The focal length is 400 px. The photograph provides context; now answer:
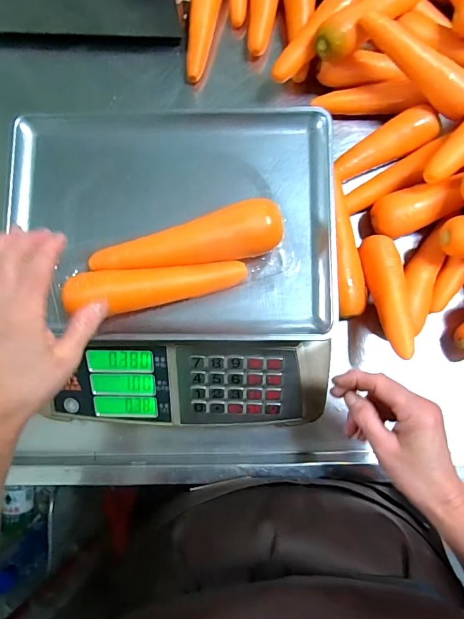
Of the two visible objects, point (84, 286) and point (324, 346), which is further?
point (324, 346)

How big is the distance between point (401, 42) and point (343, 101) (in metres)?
0.088

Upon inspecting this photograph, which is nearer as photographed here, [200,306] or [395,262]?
[200,306]

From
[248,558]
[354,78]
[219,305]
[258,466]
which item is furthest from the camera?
[354,78]

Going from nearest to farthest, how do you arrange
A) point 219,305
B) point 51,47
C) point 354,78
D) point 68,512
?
point 219,305, point 354,78, point 51,47, point 68,512

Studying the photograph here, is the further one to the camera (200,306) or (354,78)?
(354,78)

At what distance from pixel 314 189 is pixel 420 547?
13.69 inches

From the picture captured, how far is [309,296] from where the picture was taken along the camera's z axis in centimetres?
40.2

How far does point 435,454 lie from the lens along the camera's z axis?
0.329 meters

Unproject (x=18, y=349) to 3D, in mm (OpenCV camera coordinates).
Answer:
(-153, 28, 283)

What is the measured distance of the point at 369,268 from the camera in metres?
0.467

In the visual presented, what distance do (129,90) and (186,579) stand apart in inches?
23.68

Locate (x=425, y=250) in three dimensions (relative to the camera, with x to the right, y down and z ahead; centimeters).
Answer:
(23.6, -7.3, 48.5)

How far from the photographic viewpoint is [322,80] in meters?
0.547

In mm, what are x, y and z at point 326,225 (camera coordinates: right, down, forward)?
(95, -84, 397)

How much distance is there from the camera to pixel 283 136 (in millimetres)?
436

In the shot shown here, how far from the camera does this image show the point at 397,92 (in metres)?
0.502

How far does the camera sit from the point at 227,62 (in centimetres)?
57.8

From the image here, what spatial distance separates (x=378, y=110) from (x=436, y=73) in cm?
7.4

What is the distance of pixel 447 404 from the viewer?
2.364 ft

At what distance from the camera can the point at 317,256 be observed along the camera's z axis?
1.315 feet

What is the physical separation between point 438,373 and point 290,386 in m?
0.435

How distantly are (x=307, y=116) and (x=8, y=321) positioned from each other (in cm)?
36.1
